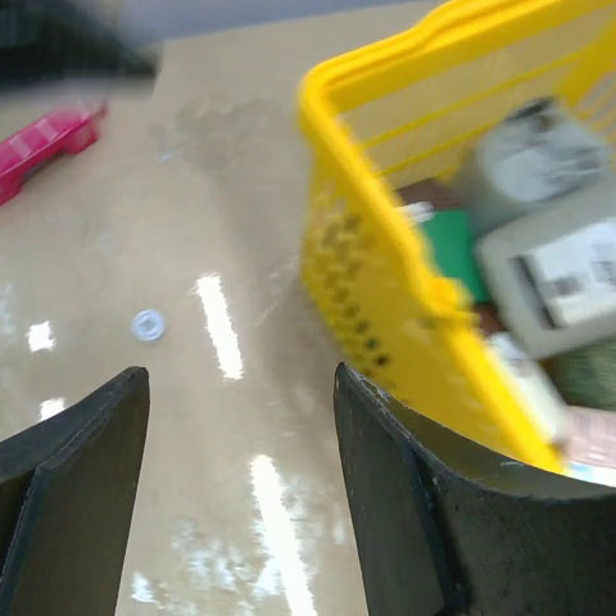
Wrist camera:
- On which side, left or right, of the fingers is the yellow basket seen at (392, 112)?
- right
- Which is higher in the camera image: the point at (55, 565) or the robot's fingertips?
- the robot's fingertips
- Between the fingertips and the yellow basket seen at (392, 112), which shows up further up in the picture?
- the yellow basket seen at (392, 112)
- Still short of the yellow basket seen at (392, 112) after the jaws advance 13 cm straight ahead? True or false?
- true
